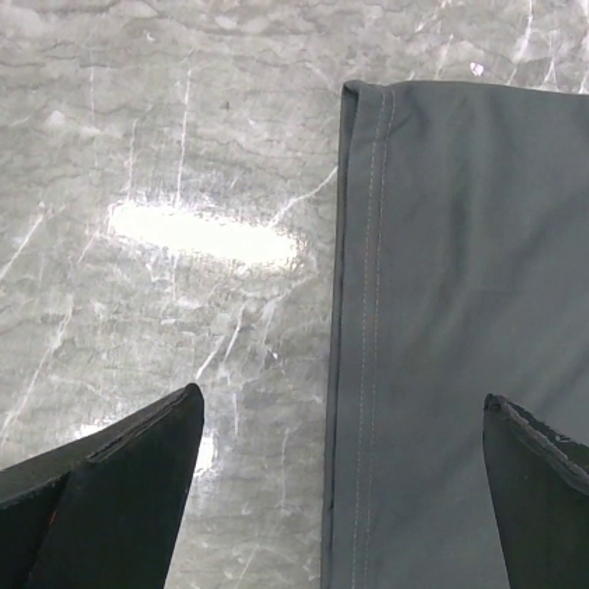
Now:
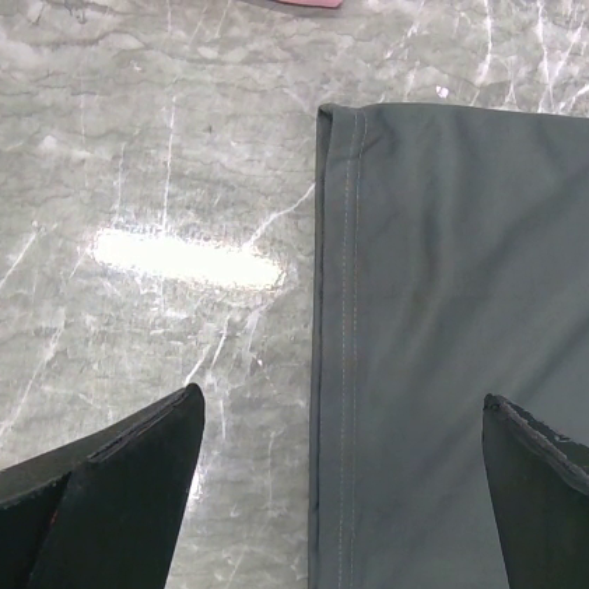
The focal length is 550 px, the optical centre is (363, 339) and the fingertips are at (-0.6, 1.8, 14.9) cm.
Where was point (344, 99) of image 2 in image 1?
[371, 76]
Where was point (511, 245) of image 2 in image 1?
[545, 237]
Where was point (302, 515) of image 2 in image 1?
[316, 515]
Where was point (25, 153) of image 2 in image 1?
[32, 129]
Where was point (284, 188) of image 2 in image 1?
[305, 171]
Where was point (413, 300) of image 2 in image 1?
[438, 294]
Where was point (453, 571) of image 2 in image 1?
[472, 576]
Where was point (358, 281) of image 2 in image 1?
[381, 273]
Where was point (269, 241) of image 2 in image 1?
[287, 227]
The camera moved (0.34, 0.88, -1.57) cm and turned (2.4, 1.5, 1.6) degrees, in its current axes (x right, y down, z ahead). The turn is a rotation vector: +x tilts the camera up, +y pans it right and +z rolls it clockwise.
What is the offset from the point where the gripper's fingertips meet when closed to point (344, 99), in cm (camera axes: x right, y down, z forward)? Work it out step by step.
In image 1: (371, 76)
Lens distortion: small
Without the rotation = (371, 76) rotated by (-2.4, -1.5, -1.6) degrees = (350, 104)
Disparity in x = 350 - 344 = 6 px, too small to triangulate
Estimated depth ≈ 29.2 cm
Right of the camera = (x - centre x) * depth / focal length = (344 - 363) * 29.2 / 550 = -1.0 cm
Down from the camera = (y - centre y) * depth / focal length = (99 - 339) * 29.2 / 550 = -12.7 cm
From the fingertips = (right, down, depth) - fingertips = (-1.0, -12.7, 29.2) - (-0.6, 1.8, 14.9) = (-0.4, -14.5, 14.3) cm
Would closing now pinch that exact spot? no
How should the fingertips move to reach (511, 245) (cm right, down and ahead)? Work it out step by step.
In image 1: (545, 237)
Lens distortion: small, but the shift is too small to rely on once the turn is undone
Estimated depth ≈ 31.2 cm
Right of the camera = (x - centre x) * depth / focal length = (511 - 363) * 31.2 / 550 = 8.4 cm
Down from the camera = (y - centre y) * depth / focal length = (245 - 339) * 31.2 / 550 = -5.3 cm
From the fingertips = (right, down, depth) - fingertips = (8.4, -5.3, 31.2) - (-0.6, 1.8, 14.9) = (9.0, -7.1, 16.3) cm
Would closing now pinch that exact spot? no
